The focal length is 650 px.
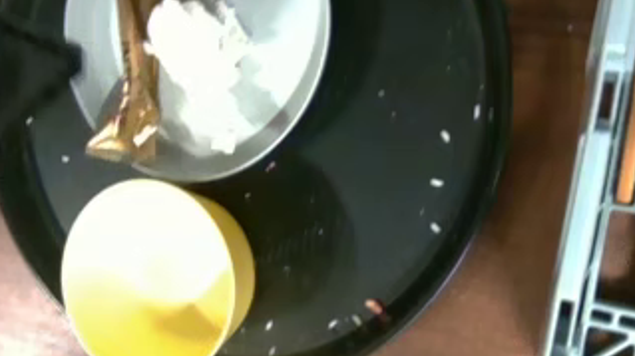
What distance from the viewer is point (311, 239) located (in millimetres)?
395

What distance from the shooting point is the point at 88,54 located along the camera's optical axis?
1.440ft

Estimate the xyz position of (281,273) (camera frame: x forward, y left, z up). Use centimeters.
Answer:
(40.4, 2.1, -5.9)

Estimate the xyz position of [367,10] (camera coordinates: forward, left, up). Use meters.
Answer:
(0.375, -0.030, 0.097)

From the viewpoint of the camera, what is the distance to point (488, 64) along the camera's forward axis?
13.62 inches

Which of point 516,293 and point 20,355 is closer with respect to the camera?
point 516,293

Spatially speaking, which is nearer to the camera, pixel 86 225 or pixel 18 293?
pixel 86 225

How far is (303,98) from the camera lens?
1.235 feet

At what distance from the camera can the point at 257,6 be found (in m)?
0.402

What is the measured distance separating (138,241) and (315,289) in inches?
4.77

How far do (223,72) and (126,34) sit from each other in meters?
0.062

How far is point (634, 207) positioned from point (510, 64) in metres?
0.095

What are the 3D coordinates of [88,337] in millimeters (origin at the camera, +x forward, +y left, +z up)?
(405, 137, -96)

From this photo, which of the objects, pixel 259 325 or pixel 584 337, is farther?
pixel 259 325

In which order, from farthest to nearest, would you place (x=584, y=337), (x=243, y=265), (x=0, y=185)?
(x=0, y=185), (x=243, y=265), (x=584, y=337)

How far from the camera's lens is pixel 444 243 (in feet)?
1.173

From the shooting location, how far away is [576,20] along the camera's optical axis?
13.04 inches

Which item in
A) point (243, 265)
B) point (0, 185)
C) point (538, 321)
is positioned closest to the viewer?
point (538, 321)

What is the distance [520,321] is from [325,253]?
12.0 cm

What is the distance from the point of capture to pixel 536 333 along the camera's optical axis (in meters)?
0.346

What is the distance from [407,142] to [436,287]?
84mm

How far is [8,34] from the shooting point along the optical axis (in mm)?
270

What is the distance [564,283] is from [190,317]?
0.260 m
